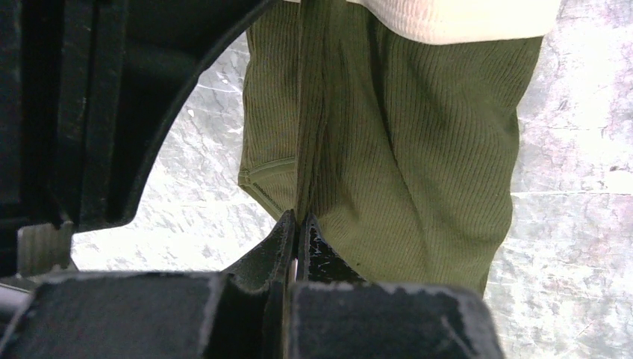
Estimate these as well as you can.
How far off is the spot at 337,205 from whoever took this picture, in inches?
7 inches

quick check: the spot at 98,155 or the spot at 566,297 closer to cam?
the spot at 98,155

Along the camera's depth axis, how much farther is the spot at 272,149 than the spot at 567,119, in inches?
2 inches

Where along the depth axis is the spot at 94,266, counting from the camera, in inches?
13 inches

Is it more than 1.3 inches from the camera to the spot at 147,25? Reply YES or NO.
YES

